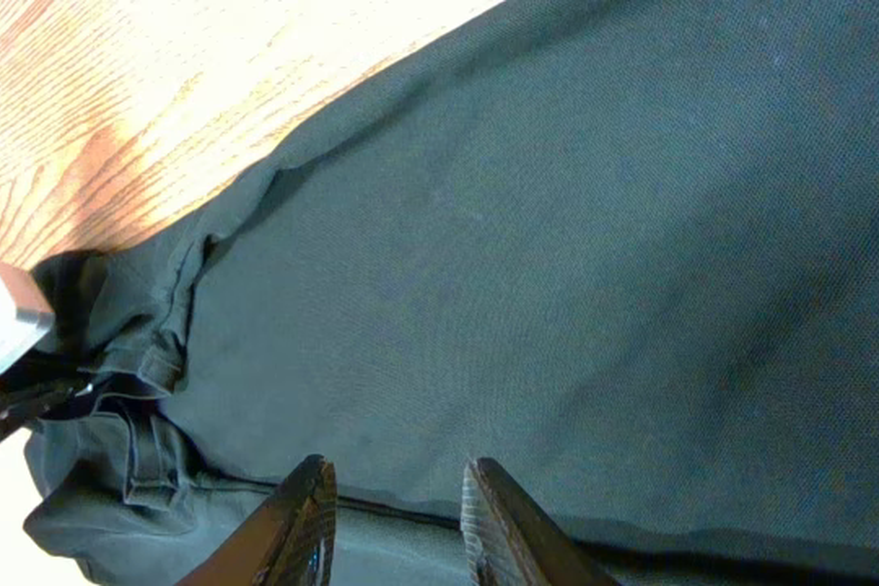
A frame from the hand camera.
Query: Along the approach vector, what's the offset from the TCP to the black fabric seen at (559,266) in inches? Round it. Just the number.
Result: 4
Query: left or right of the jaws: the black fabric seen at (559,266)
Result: right
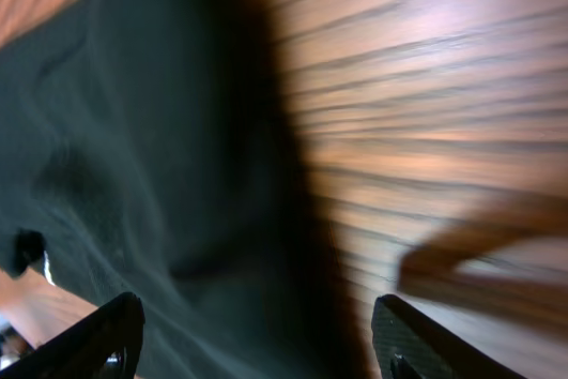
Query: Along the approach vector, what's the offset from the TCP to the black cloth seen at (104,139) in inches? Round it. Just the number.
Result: 3
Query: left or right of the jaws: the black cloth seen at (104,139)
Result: left
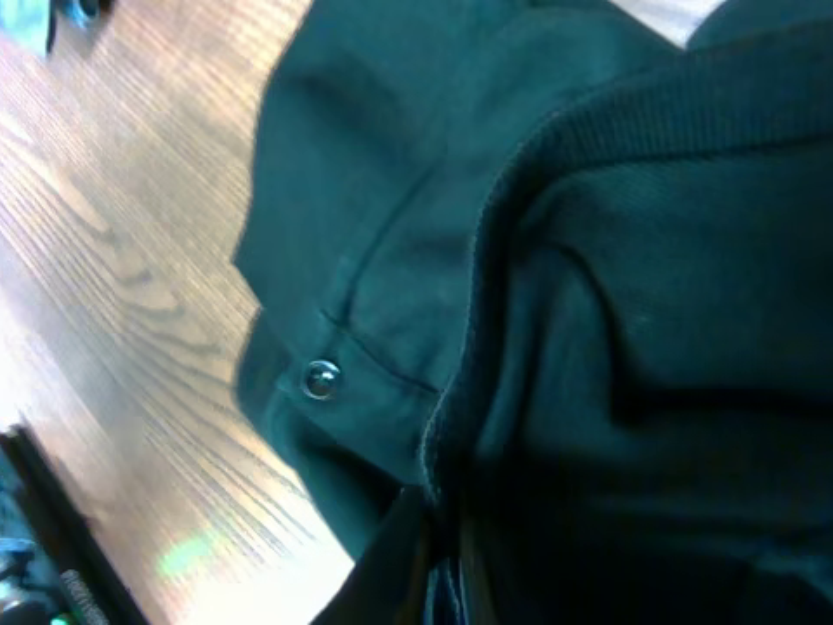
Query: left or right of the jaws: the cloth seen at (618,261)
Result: right
